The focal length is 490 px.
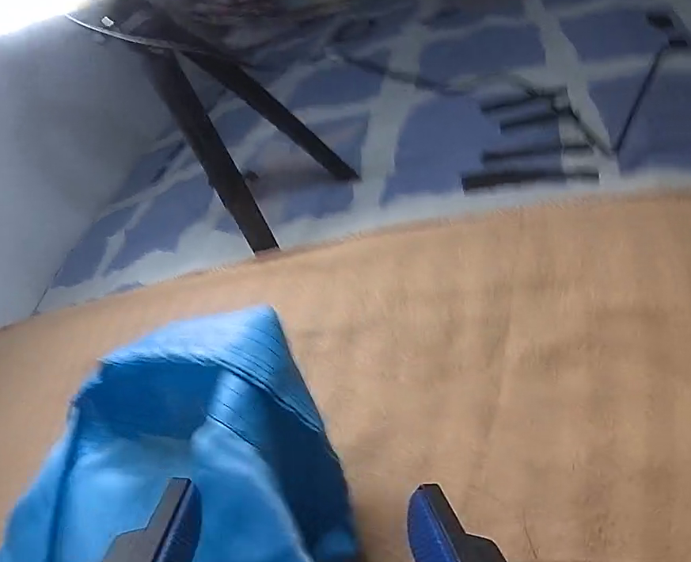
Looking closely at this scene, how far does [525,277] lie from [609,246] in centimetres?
4.1

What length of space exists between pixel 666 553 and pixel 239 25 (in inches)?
34.36

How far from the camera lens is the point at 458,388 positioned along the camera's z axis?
178mm

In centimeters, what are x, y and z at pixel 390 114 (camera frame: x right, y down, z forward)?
(3.9, -13.8, 38.5)

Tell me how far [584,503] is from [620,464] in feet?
0.059

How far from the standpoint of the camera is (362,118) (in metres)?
0.402

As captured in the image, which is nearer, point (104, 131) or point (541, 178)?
point (541, 178)

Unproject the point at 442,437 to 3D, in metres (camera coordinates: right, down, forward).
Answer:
(0.036, 0.055, 0.167)

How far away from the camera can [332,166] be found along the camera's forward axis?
336mm

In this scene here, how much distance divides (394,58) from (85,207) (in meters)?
0.447

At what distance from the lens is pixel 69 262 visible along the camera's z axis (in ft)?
1.827

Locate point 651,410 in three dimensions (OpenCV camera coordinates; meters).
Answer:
(0.105, 0.039, 0.136)

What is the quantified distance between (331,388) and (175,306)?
138 millimetres

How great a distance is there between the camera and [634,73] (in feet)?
0.944

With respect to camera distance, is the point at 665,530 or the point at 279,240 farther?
the point at 279,240

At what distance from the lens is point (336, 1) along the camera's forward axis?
0.670m

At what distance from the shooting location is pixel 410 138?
1.138 ft

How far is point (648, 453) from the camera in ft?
0.420

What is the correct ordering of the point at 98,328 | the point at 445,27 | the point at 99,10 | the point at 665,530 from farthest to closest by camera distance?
the point at 445,27, the point at 98,328, the point at 99,10, the point at 665,530

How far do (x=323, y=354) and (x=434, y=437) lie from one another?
67mm

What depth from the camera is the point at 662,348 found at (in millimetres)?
148

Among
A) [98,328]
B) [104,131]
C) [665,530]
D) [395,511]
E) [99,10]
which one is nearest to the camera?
[665,530]

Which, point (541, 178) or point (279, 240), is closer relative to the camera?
point (541, 178)
